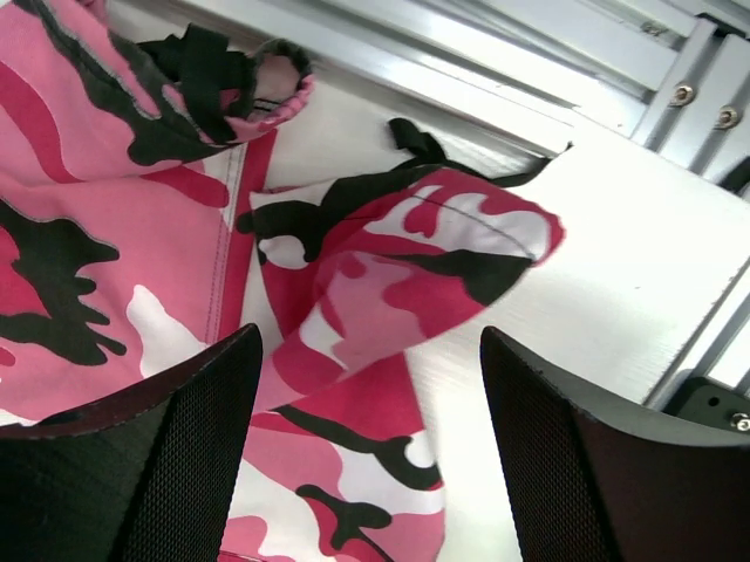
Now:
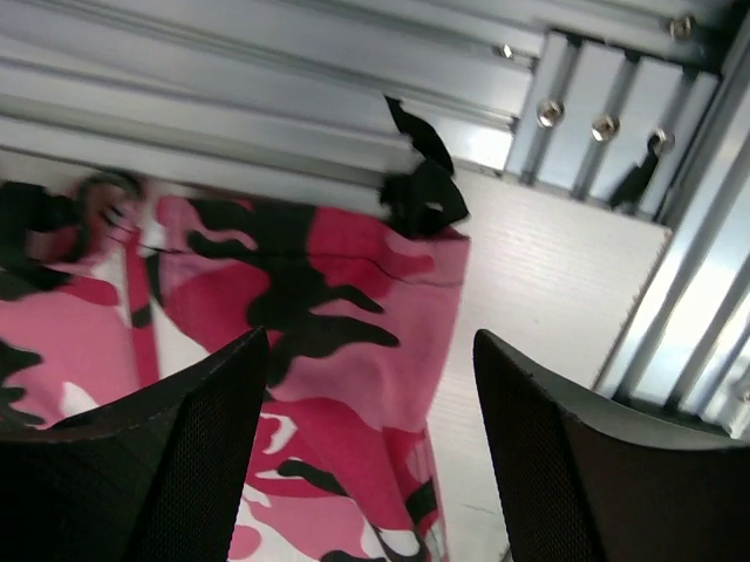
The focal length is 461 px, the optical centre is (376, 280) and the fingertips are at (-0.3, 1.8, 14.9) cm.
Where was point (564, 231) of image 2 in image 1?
[679, 202]
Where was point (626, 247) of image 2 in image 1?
[732, 228]
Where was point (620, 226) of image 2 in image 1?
[731, 206]
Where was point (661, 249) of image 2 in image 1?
out of view
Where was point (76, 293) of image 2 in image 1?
[180, 187]
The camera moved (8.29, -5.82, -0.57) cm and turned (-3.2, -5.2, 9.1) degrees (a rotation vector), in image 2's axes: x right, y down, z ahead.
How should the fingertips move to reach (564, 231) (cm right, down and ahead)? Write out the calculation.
In image 1: (679, 202)
Lens distortion: small
Corrected for the turn = (679, 202) rotated by (3.2, 5.2, -9.1) degrees = (728, 115)
Parallax in x = 728 - 564 = 164 px
Pixels from centre = 728 - 376 = 352 px
Depth = (focal length * move right - pixels from centre * move ahead) / parallax = (461 * 8.29 - 352 * (-0.57)) / 164 = (3821.69 - (-200.64)) / 164 = 4022.33 / 164 = 24.5 cm
Right of the camera = (x - centre x) * depth / focal length = (564 - 376) * 24.5 / 461 = 10.0 cm
Down from the camera = (y - centre y) * depth / focal length = (231 - 280) * 24.5 / 461 = -2.6 cm
Offset = (right, down, depth) - fingertips = (10.0, -2.6, 24.5) - (-0.3, 1.8, 14.9) = (10.3, -4.4, 9.6) cm
Would the fingertips close on that exact spot? no
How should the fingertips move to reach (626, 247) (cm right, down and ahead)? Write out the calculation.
In image 1: (732, 228)
Lens distortion: small
Corrected for the turn = (732, 228) rotated by (3.2, 5.2, -9.1) degrees = (792, 132)
Parallax in x = 792 - 626 = 166 px
Pixels from centre = 792 - 376 = 416 px
Depth = (focal length * move right - pixels from centre * move ahead) / parallax = (461 * 8.29 - 416 * (-0.57)) / 166 = (3821.69 - (-237.12)) / 166 = 4058.81 / 166 = 24.5 cm
Right of the camera = (x - centre x) * depth / focal length = (626 - 376) * 24.5 / 461 = 13.3 cm
Down from the camera = (y - centre y) * depth / focal length = (247 - 280) * 24.5 / 461 = -1.8 cm
Offset = (right, down, depth) - fingertips = (13.3, -1.8, 24.5) - (-0.3, 1.8, 14.9) = (13.6, -3.6, 9.6) cm
Would the fingertips close on that exact spot? no
